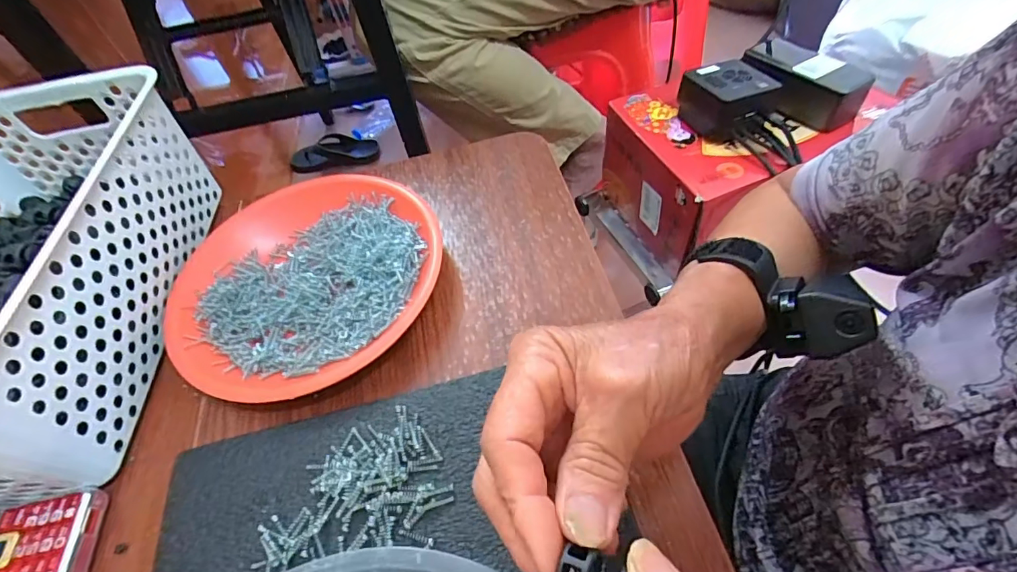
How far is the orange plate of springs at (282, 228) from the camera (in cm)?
34.9
